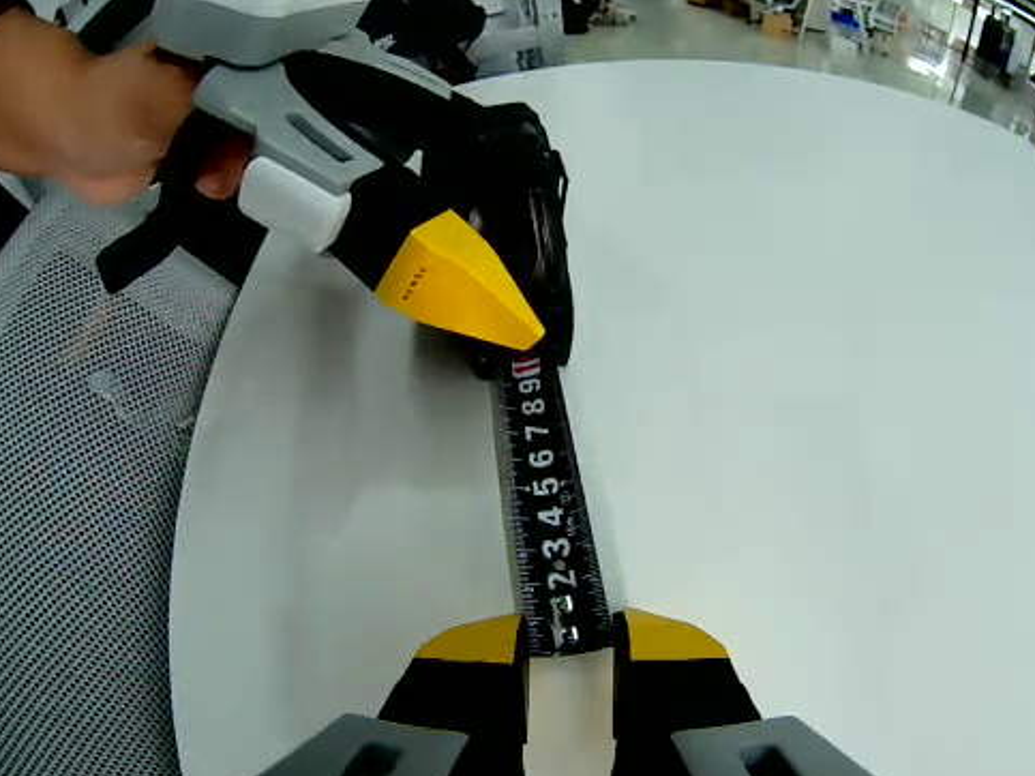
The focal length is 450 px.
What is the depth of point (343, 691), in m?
0.112
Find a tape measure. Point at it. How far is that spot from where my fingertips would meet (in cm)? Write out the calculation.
Where the fingertips would meet: at (587, 595), depth: about 12.5 cm
Tape measure: at (560, 588), depth: about 11.0 cm
Ahead = object depth - fingertip depth = 11.0 - 12.5 = -1.5 cm
Right of the fingertips: about -0.8 cm
Down from the fingertips: about -1.0 cm
Straight-line distance = sqrt(ahead^2 + right^2 + down^2) = sqrt((-1.5)^2 + (-0.8)^2 + (-1.0)^2) = 2.0 cm
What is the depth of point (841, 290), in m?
0.181
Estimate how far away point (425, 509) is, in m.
0.146
